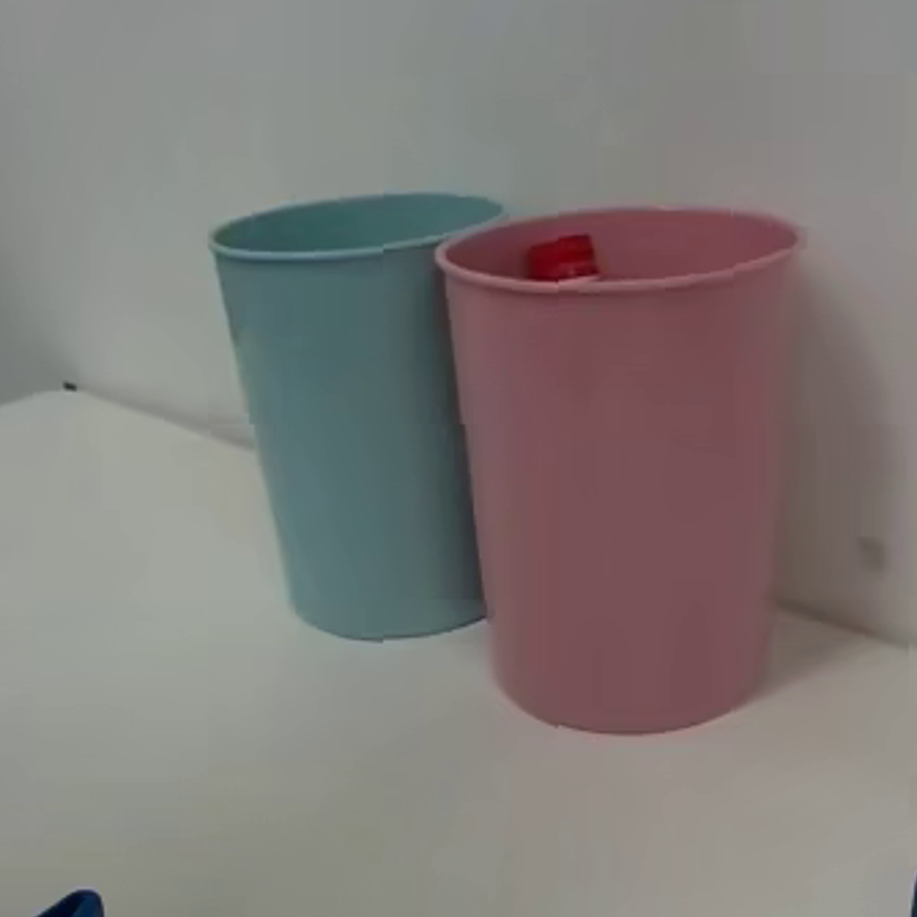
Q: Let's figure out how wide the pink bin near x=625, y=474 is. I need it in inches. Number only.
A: 5.6
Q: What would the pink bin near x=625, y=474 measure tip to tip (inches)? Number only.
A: 10.4
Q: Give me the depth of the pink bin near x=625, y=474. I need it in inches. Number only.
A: 18.2
